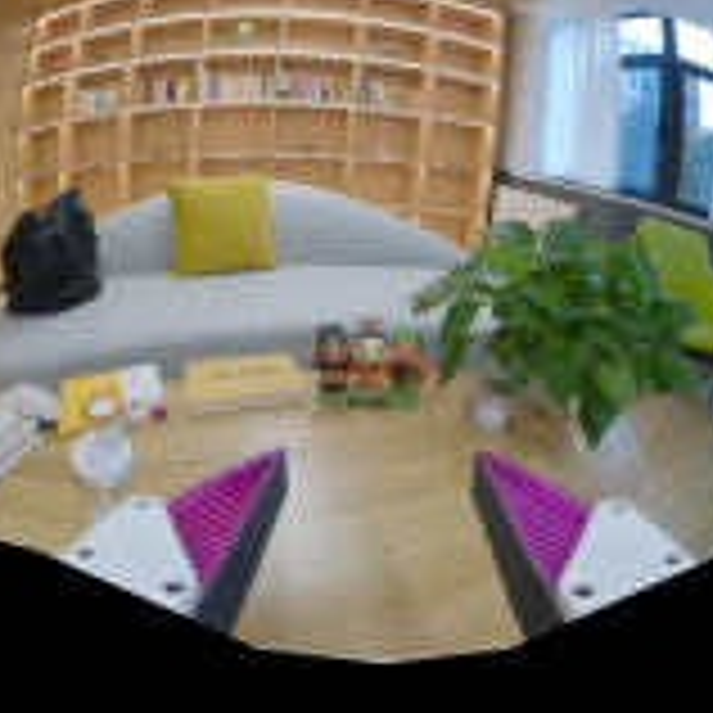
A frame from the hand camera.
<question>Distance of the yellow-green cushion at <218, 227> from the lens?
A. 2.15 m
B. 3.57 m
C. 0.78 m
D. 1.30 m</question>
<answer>D</answer>
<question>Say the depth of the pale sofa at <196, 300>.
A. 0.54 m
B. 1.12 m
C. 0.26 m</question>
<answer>B</answer>
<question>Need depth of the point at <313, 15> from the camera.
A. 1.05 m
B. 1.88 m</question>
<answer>B</answer>
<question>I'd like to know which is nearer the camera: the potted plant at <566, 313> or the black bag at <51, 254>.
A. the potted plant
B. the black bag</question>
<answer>A</answer>
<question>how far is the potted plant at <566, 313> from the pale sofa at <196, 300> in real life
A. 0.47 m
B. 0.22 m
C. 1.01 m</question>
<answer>C</answer>
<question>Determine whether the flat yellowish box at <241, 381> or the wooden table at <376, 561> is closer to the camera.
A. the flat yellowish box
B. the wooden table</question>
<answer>B</answer>
